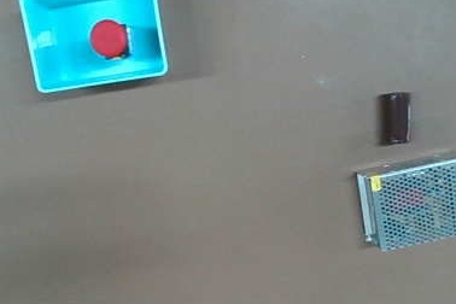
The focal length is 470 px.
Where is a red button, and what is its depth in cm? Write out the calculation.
Pixel: (109, 34)
Endpoints: (109, 19), (109, 58)
Span in pixels = 58 − 19 = 39 px
Actual span ≈ 4.0 cm
Depth = focal length × actual span ÷ span in pixels = 470 × 4.0 ÷ 39 = 48.2 cm
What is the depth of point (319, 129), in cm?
59.5
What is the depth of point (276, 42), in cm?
57.2
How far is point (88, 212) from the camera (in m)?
0.61
